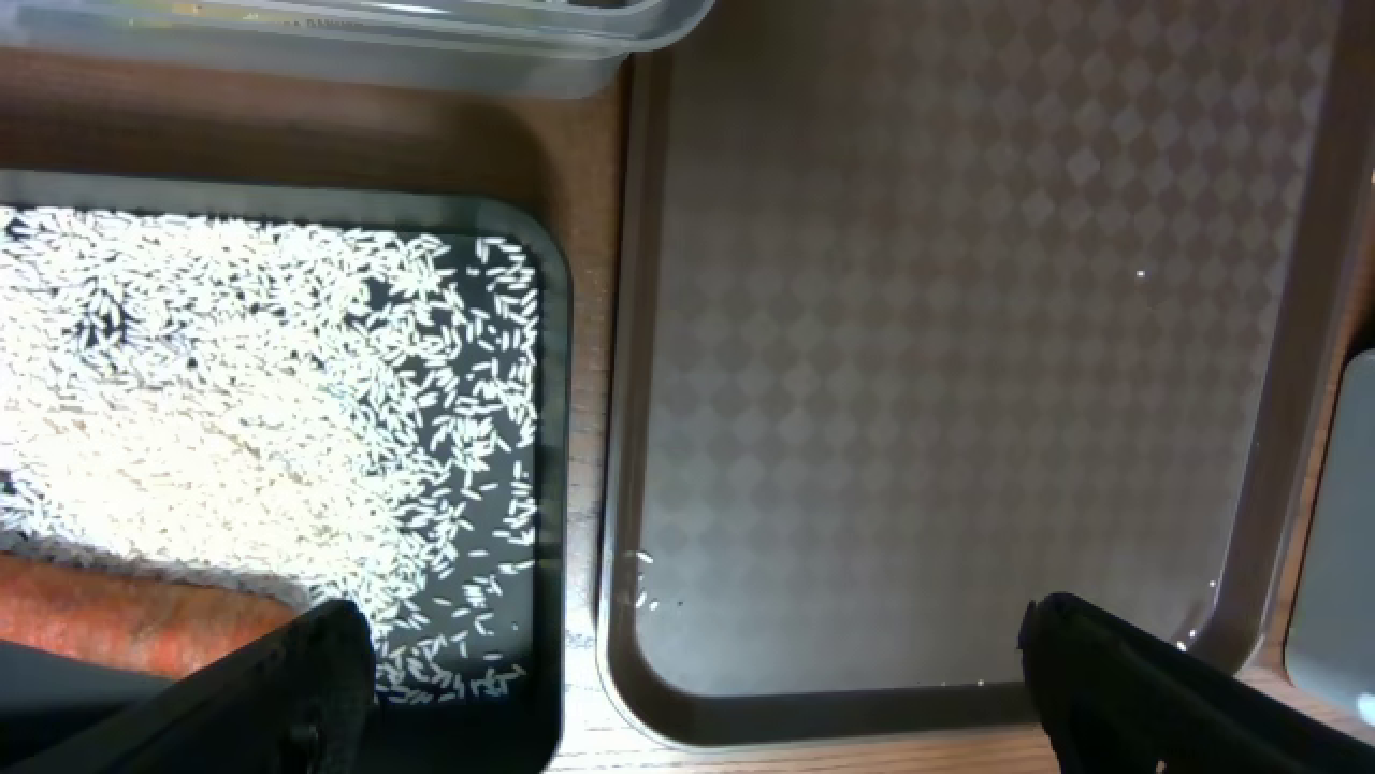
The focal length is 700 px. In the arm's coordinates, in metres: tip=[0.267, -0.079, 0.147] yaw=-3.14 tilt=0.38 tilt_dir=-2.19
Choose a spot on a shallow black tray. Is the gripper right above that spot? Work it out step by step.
Shallow black tray: pixel (546, 431)
Going straight down, the gripper lands at: (589, 418)
Gap right in the picture ≈ -0.015 m
Gap up in the picture ≈ -0.004 m
Picture right, in the arm's axes = (cos(yaw), sin(yaw)) = (cos(-3.14), sin(-3.14)) = (-1.000, -0.002)
Picture up, in the arm's axes = (-sin(yaw), cos(yaw)) = (0.002, -1.000)
Move = gap right × picture right + gap up × picture up = -0.015 × (-1.000, -0.002) + (-0.004) × (0.002, -1.000) = (0.015, 0.004) m
Goal = tip + move = (0.267, -0.079) + (0.015, 0.004) = (0.282, -0.075) m
Length of the move = √(0.015² + 0.004²) = 0.016 m
Lined up (within 0.02 m)? 0.016 < 0.02, so yes
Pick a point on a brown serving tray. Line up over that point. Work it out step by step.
Brown serving tray: pixel (944, 323)
Going straight down, the gripper lands at: (589, 418)
Gap right in the picture ≈ 0.135 m
Gap up in the picture ≈ 0.033 m
Picture right, in the arm's axes = (cos(yaw), sin(yaw)) = (cos(-3.14), sin(-3.14)) = (-1.000, -0.002)
Picture up, in the arm's axes = (-sin(yaw), cos(yaw)) = (0.002, -1.000)
Move = gap right × picture right + gap up × picture up = 0.135 × (-1.000, -0.002) + 0.033 × (0.002, -1.000) = (-0.135, -0.033) m
Goal = tip + move = (0.267, -0.079) + (-0.135, -0.033) = (0.132, -0.112) m
Length of the move = √((-0.135)² + (-0.033)²) = 0.139 m
Lined up to begin with (within 0.02 m)? 0.139 ≥ 0.02, so no
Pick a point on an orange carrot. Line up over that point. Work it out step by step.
Orange carrot: pixel (129, 613)
Going straight down, the gripper lands at: (589, 418)
Gap right in the picture ≈ -0.139 m
Gap up in the picture ≈ -0.053 m
Picture right, in the arm's axes = (cos(yaw), sin(yaw)) = (cos(-3.14), sin(-3.14)) = (-1.000, -0.002)
Picture up, in the arm's axes = (-sin(yaw), cos(yaw)) = (0.002, -1.000)
Move = gap right × picture right + gap up × picture up = -0.139 × (-1.000, -0.002) + (-0.053) × (0.002, -1.000) = (0.139, 0.053) m
Goal = tip + move = (0.267, -0.079) + (0.139, 0.053) = (0.406, -0.026) m
Length of the move = √(0.139² + 0.053²) = 0.149 m
Lined up to begin with (within 0.02 m)? 0.149 ≥ 0.02, so no
